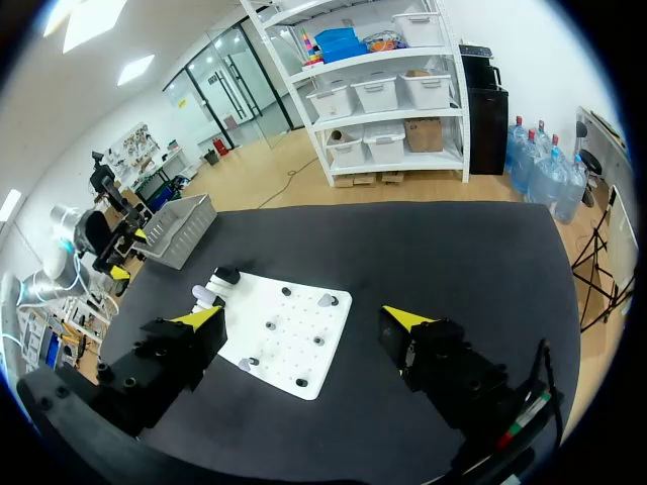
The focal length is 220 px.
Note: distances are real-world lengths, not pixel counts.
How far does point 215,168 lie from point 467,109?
405.0 cm

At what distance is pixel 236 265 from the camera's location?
1.409 ft

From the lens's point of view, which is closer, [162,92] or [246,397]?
[246,397]

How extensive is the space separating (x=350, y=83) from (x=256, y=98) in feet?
8.577

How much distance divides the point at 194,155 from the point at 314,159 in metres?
3.560

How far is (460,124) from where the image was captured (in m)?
1.094

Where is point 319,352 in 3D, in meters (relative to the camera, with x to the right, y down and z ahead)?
(0.012, 0.149, 0.245)

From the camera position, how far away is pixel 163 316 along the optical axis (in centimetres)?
40.3

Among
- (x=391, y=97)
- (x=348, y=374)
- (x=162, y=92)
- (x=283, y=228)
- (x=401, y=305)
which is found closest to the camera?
(x=348, y=374)

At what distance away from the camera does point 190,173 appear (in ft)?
13.218

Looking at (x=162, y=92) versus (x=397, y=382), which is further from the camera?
(x=162, y=92)

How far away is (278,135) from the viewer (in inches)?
139.01

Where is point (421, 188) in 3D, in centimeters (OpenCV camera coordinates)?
(82.6, -35.5, 142.3)

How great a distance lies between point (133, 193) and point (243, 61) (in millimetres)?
2835

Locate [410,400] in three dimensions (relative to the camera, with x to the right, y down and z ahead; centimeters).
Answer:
(11.2, 18.4, 16.5)

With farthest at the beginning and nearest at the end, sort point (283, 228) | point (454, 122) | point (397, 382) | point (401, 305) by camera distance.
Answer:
1. point (454, 122)
2. point (283, 228)
3. point (401, 305)
4. point (397, 382)

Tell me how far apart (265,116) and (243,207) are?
2170mm

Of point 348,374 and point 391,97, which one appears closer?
point 348,374

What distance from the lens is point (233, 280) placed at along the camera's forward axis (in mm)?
367

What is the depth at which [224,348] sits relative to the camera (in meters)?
0.293

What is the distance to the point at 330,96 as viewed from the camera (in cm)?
122.8

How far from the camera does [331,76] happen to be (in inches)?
57.79

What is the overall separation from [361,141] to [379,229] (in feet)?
4.401
